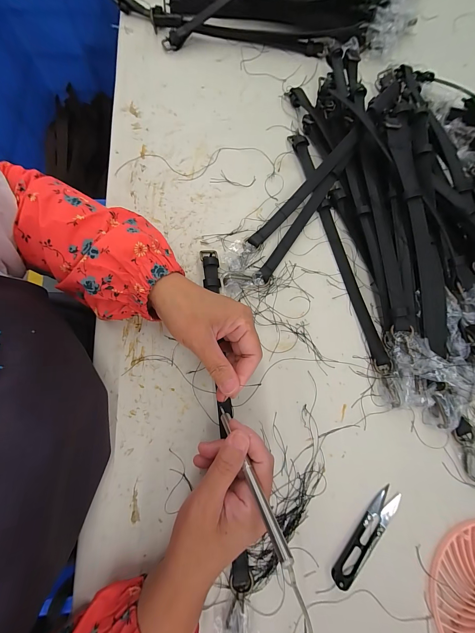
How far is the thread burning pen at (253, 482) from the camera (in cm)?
21.2
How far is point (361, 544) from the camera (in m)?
0.244
